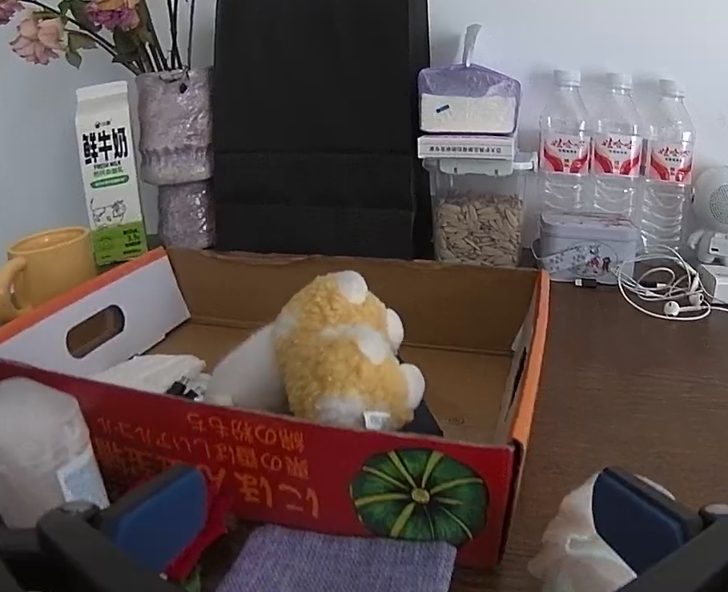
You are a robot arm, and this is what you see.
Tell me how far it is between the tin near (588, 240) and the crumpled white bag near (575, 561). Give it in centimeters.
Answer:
45.8
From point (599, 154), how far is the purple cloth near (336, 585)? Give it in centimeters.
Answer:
57.0
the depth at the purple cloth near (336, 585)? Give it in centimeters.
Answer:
23.4
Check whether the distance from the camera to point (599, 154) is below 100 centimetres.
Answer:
yes
